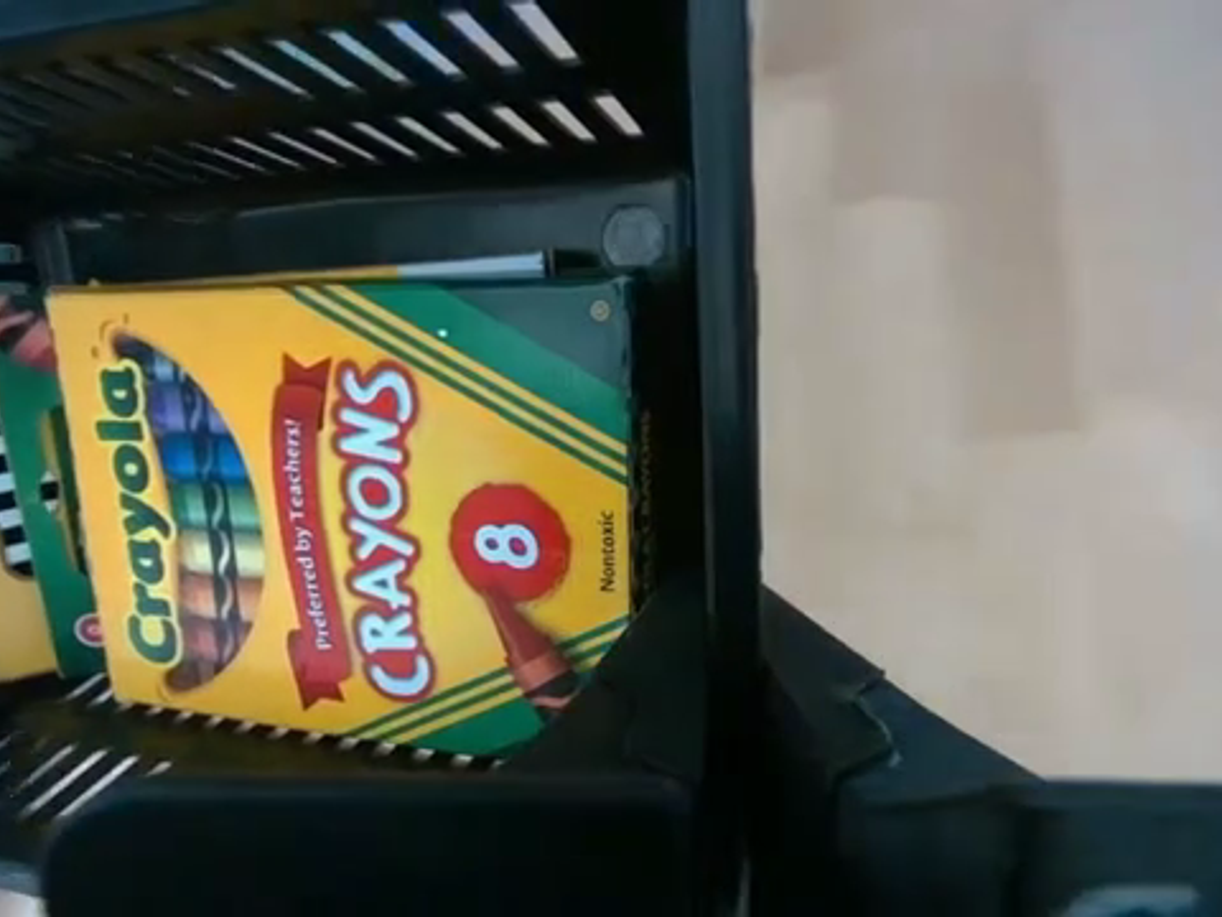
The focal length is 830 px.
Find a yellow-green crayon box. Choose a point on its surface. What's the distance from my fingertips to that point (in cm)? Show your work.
Where the fingertips would meet: pixel (705, 611), depth ~ 11.0 cm
Yellow-green crayon box: pixel (352, 441), depth ~ 15.5 cm
Ahead = object depth - fingertip depth = 15.5 - 11.0 = 4.5 cm
Right of the fingertips ~ -6.2 cm
Down from the fingertips ~ -2.4 cm
Distance = sqrt(ahead**2 + right**2 + down**2) = sqrt(4.5**2 + (-6.2)**2 + (-2.4)**2) = 8.0 cm
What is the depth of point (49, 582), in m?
0.204
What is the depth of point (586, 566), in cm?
14.7
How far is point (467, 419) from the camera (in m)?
0.148
